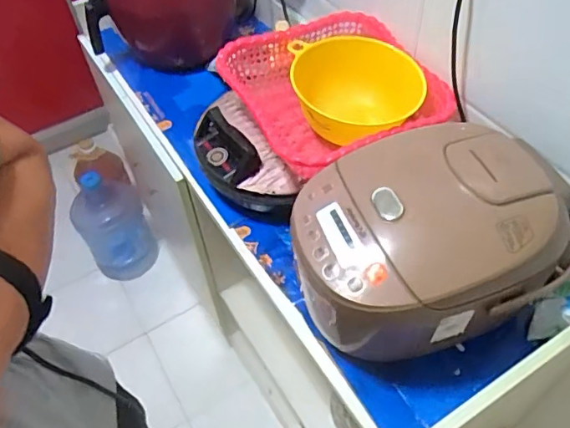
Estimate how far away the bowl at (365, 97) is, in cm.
87.6
